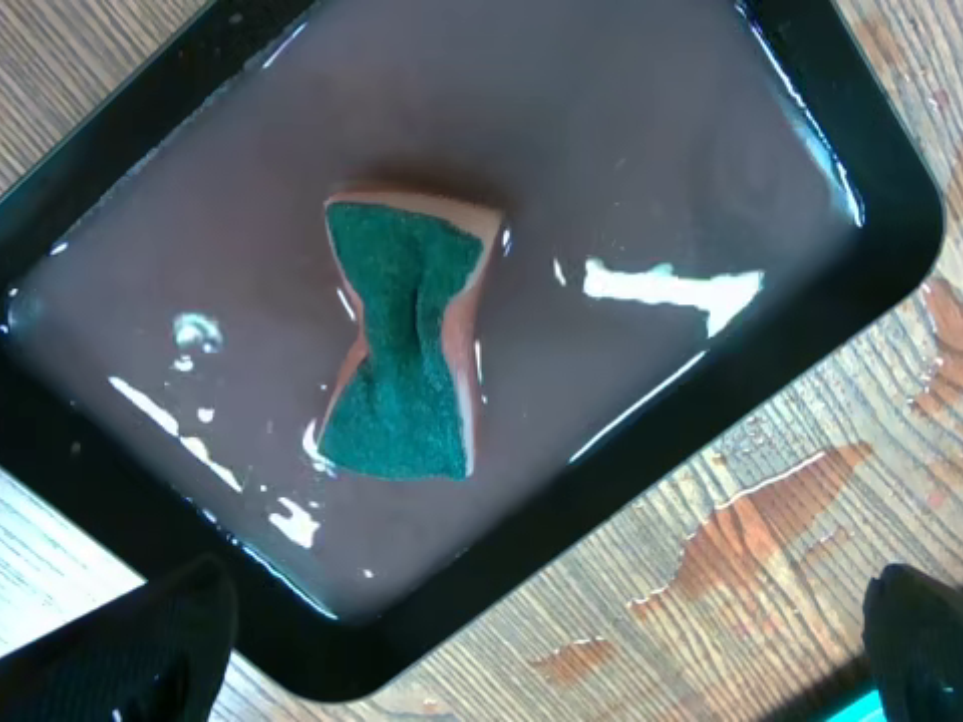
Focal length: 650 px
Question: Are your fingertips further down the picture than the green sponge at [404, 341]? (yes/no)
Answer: Yes.

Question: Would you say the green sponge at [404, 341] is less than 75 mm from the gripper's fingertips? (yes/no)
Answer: No.

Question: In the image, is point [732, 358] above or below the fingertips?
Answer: Above.

